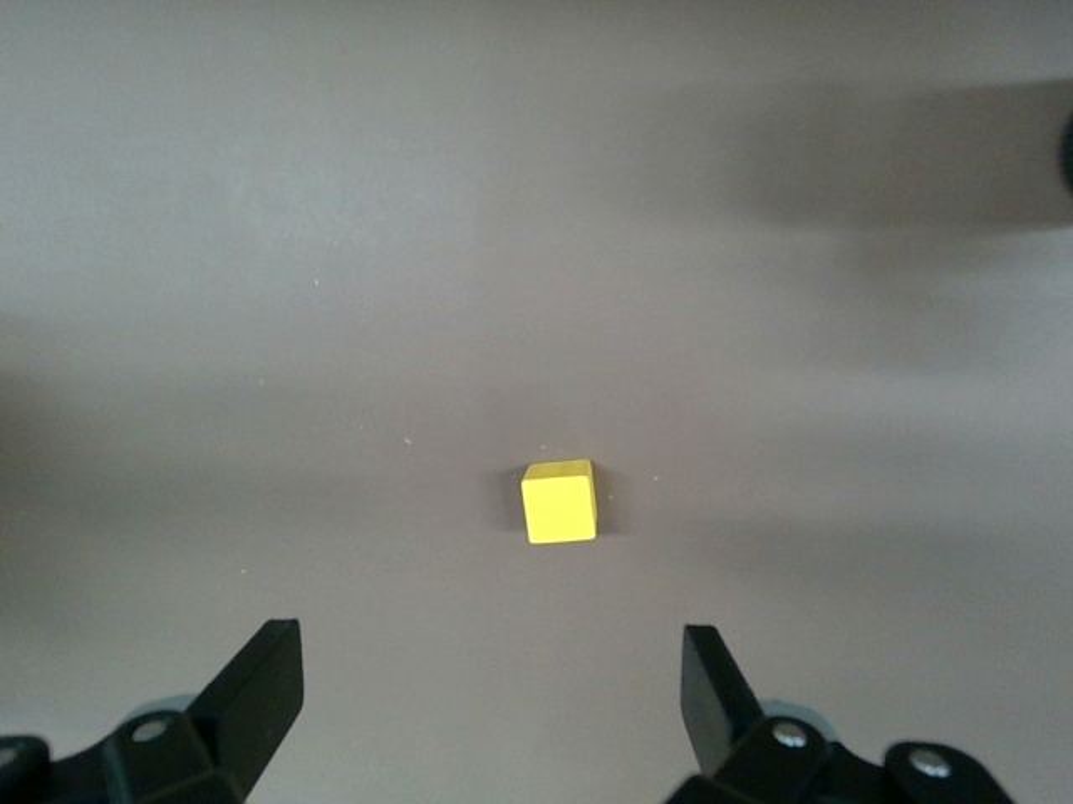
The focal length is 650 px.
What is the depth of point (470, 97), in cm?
47.6
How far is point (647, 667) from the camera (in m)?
0.539
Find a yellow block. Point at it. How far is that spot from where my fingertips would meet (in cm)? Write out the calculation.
Where the fingertips would meet: pixel (498, 640), depth ≈ 16.4 cm
Yellow block: pixel (559, 503), depth ≈ 46.9 cm
Ahead = object depth - fingertip depth = 46.9 - 16.4 = 30.5 cm
Right of the fingertips ≈ 2.4 cm
Down from the fingertips ≈ 1.1 cm
Straight-line distance = √(ahead² + right² + down²) = √(30.5² + 2.4² + 1.1²) = 30.6 cm
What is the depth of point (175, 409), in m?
0.546
